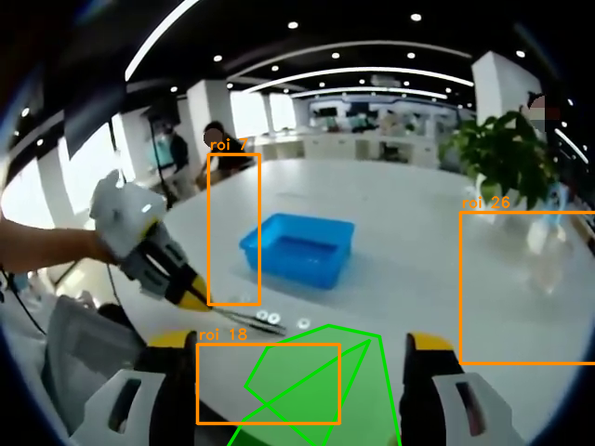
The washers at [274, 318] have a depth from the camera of 10.1 inches.
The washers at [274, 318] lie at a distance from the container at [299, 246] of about 6.6 inches.
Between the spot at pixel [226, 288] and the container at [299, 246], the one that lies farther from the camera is the container at [299, 246].
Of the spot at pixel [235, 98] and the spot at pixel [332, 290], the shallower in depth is the spot at pixel [332, 290].
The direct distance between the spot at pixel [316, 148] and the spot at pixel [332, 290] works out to 108.6 inches.
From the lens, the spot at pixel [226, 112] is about 132.6 inches away.
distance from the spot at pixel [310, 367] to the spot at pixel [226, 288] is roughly 7.7 inches
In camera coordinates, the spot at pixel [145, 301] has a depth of 11.5 inches.
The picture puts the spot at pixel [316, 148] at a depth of 105.2 inches.
